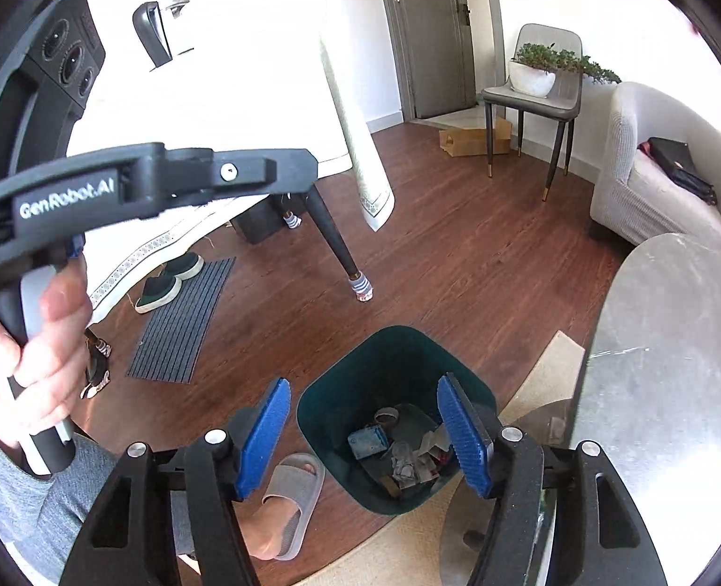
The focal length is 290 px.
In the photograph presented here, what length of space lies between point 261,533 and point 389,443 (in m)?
0.32

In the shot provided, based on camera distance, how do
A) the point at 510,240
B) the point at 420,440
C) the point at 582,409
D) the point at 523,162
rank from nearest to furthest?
the point at 582,409 < the point at 420,440 < the point at 510,240 < the point at 523,162

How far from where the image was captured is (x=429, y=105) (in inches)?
75.88

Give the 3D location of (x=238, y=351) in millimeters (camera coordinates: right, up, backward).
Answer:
(-365, -172, -799)

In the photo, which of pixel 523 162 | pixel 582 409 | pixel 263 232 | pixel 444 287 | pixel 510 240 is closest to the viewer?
pixel 582 409

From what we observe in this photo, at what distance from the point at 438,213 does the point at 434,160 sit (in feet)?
1.72

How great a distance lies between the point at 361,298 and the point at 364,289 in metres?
0.03

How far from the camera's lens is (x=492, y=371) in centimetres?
62.1

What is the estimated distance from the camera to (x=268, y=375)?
2.389 ft

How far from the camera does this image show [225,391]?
71.3 cm

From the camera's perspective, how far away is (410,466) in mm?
485

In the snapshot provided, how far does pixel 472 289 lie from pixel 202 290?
974mm

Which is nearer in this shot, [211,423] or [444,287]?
[211,423]

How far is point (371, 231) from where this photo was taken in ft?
3.44

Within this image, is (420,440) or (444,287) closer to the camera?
(420,440)

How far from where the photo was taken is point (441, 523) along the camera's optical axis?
0.41 meters

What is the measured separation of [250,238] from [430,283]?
2.494 ft

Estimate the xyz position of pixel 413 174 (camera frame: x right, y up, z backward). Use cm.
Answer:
(25.6, 58.3, -131.4)

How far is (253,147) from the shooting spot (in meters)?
0.38

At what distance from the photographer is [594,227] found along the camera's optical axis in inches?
34.30

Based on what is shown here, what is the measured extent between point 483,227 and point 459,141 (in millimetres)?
747

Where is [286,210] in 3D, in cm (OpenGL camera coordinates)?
(-29.9, 33.5, -110.6)

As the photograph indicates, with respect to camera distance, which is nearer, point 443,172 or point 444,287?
point 444,287
